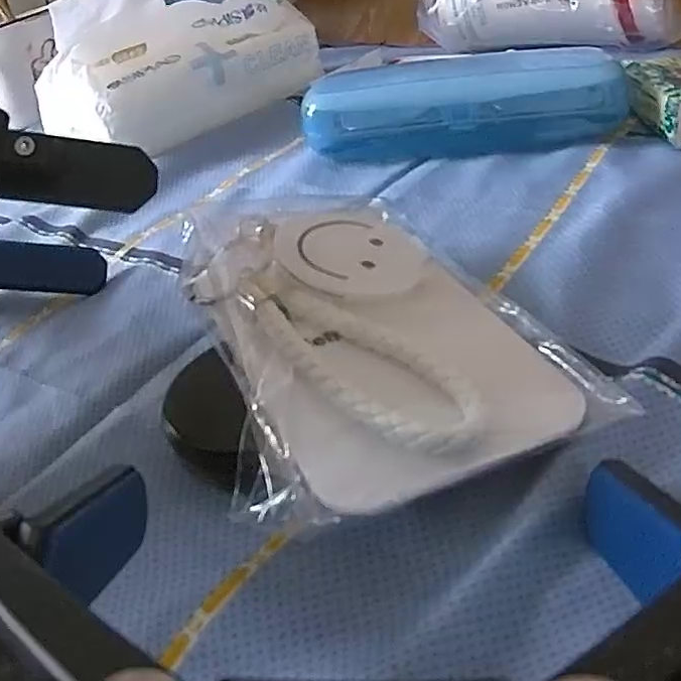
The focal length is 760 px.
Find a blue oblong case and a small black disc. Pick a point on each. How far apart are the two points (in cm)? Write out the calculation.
Blue oblong case: at (463, 97), depth ≈ 27.4 cm
Small black disc: at (203, 416), depth ≈ 16.0 cm
Difference across the image ≈ 12.5 cm
Depth difference = 27.4 - 16.0 = 11.4 cm
Distance = √(difference across the image² + depth difference²) = √(12.5² + 11.4²) = 16.9 cm
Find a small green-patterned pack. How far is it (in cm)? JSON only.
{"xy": [670, 97], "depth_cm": 25.1}
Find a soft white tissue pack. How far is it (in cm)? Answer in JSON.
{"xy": [170, 63], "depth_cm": 34.5}
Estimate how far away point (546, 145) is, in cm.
27.5
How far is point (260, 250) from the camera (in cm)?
17.8
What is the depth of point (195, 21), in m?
0.358
